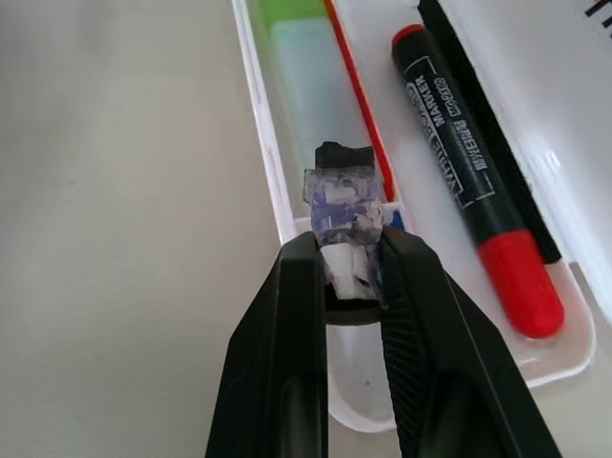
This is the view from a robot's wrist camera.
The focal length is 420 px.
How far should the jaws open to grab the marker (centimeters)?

~2 cm

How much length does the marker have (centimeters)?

~14 cm

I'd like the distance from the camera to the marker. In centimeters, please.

~15 cm

